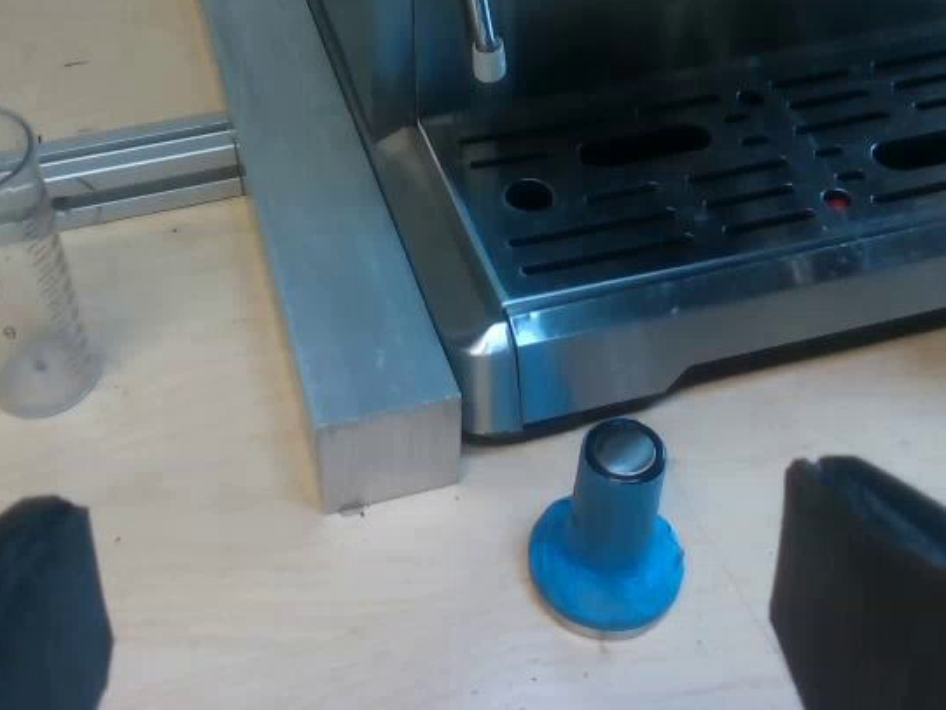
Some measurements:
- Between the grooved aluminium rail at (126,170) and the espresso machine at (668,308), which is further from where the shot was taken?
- The grooved aluminium rail.
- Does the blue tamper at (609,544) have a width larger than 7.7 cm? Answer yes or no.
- No.
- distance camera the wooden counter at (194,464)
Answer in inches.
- Around 15.4 in.
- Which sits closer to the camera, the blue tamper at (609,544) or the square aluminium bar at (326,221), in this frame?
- The blue tamper.
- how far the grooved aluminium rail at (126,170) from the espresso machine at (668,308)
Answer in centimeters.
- Around 25.0 cm.
